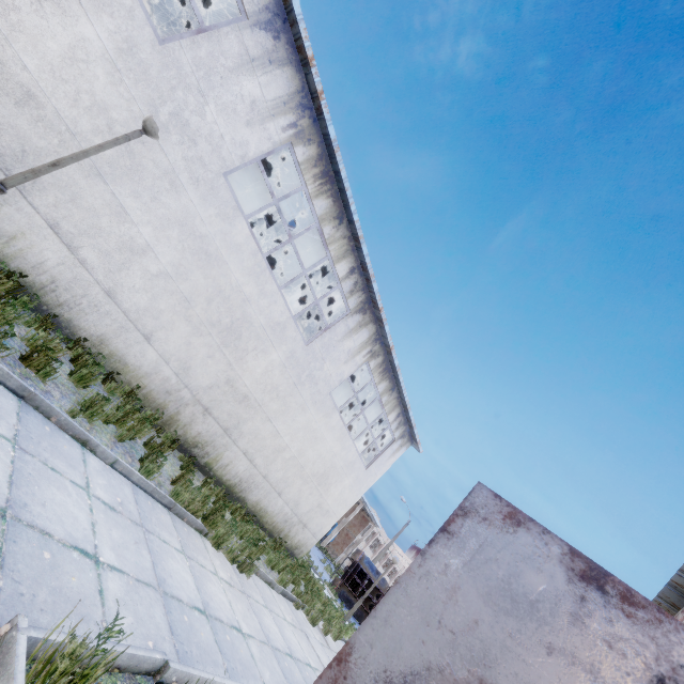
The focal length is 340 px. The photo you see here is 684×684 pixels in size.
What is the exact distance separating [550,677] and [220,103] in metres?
9.72

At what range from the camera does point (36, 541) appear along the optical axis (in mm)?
2807

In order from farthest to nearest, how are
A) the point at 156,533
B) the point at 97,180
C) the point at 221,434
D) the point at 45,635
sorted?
the point at 221,434
the point at 97,180
the point at 156,533
the point at 45,635

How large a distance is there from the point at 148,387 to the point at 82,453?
4.44 metres

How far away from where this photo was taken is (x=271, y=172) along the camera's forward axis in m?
13.6

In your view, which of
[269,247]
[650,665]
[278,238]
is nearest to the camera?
[650,665]

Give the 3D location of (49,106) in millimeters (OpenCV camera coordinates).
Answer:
(-5185, -4180, 6066)

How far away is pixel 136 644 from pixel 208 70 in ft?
31.3

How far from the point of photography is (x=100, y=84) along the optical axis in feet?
20.9

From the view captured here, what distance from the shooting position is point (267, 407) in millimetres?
11375

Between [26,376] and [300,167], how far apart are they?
25.1ft

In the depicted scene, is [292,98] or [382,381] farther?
[382,381]

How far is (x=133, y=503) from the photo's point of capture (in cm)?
488

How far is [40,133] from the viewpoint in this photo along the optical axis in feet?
20.0

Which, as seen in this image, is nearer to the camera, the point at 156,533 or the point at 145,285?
the point at 156,533

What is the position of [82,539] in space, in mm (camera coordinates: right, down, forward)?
(-2535, 1929, 3346)

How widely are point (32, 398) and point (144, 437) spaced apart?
3.94 meters

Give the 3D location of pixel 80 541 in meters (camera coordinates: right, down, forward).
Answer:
(-2.52, 1.92, 3.29)

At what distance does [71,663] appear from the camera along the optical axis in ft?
6.50

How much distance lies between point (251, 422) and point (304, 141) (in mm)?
8457

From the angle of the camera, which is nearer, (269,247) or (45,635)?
(45,635)

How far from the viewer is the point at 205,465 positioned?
10641mm

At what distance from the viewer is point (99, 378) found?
6527 mm
